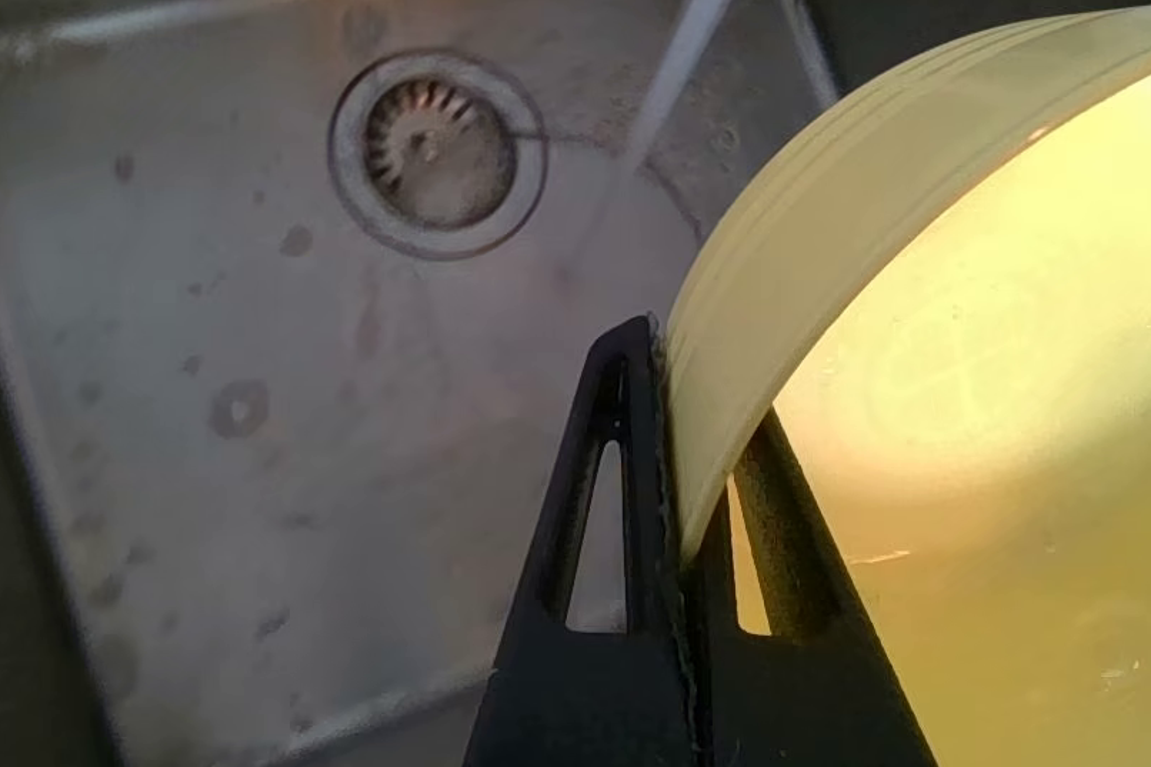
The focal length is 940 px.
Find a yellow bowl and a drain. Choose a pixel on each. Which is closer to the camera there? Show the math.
Yellow bowl: pixel (1081, 287), depth ~ 15.1 cm
Drain: pixel (433, 127), depth ~ 52.7 cm
Comparison: 15.1 < 52.7
Closer to the camera: yellow bowl
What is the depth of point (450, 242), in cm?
51.9
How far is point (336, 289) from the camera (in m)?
0.502
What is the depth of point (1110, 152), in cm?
13.8
